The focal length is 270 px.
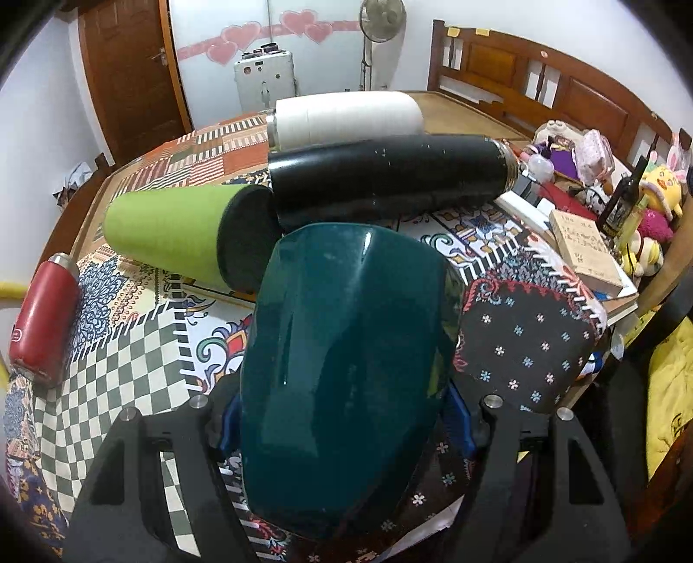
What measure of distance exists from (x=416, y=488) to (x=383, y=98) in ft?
0.894

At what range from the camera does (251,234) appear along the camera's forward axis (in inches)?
5.60

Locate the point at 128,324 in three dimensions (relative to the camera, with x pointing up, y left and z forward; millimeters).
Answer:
(-34, 167, 150)

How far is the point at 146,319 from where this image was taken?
152 mm

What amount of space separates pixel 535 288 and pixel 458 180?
0.098 meters

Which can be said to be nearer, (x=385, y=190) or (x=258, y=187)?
(x=258, y=187)

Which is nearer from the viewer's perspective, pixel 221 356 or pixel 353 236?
pixel 353 236

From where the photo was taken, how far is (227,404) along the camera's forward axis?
0.072 m

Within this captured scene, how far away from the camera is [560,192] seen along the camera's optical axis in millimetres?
514

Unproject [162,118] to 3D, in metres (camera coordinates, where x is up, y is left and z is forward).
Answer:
(1.481, 1.705, 1.664)

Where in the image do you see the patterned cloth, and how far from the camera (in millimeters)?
(520, 347), 131 millimeters

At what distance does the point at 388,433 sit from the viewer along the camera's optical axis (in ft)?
0.204

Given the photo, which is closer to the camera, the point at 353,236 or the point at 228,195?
the point at 353,236

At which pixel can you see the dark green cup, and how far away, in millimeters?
(347,368), 60 millimeters

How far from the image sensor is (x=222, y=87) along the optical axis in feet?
4.552

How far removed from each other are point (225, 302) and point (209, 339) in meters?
0.028

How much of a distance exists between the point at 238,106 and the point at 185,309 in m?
2.021

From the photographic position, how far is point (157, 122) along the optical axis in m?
1.671

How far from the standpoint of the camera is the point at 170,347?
0.455ft
